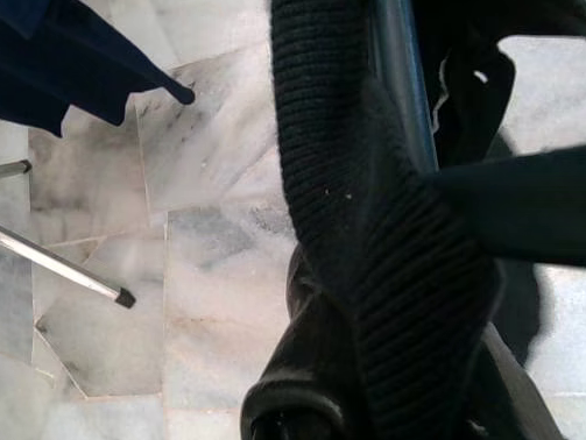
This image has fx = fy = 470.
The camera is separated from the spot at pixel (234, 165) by 872 millimeters.
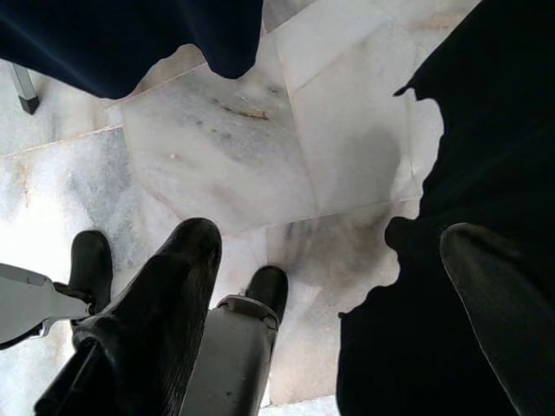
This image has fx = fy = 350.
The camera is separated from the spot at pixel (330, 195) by 622 millimeters.
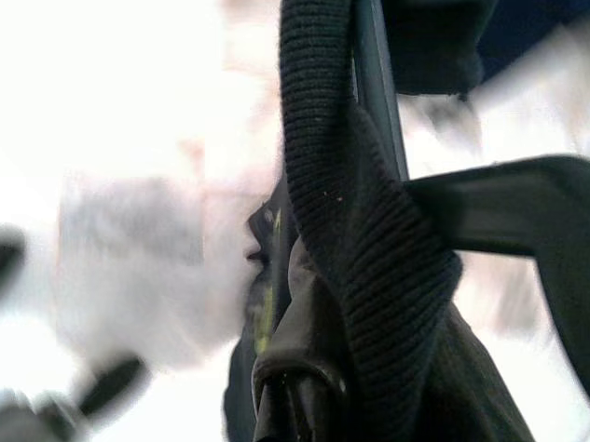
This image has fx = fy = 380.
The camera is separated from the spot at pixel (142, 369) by 628 millimeters.
